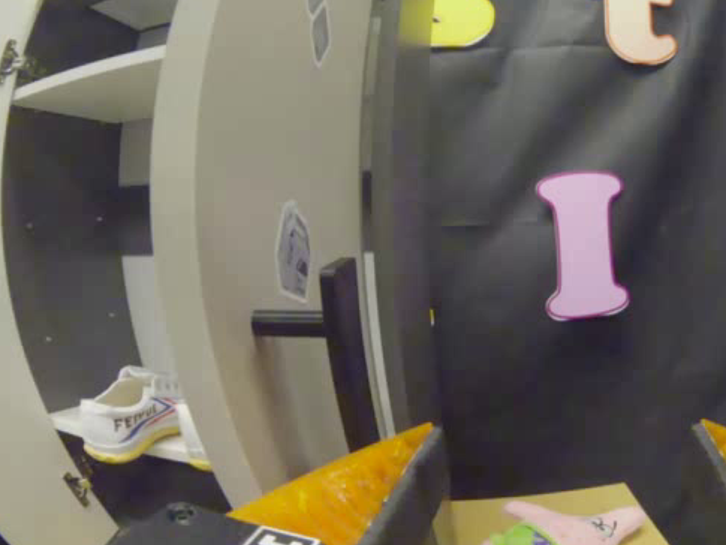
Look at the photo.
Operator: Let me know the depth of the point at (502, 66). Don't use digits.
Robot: eighty-two centimetres
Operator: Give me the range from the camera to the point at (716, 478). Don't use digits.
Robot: nine centimetres
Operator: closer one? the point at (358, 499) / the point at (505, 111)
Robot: the point at (358, 499)
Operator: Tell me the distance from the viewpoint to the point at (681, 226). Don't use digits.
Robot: seventy-eight centimetres
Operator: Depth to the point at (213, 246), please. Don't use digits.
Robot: fifteen centimetres
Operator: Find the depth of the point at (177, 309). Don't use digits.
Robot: fourteen centimetres
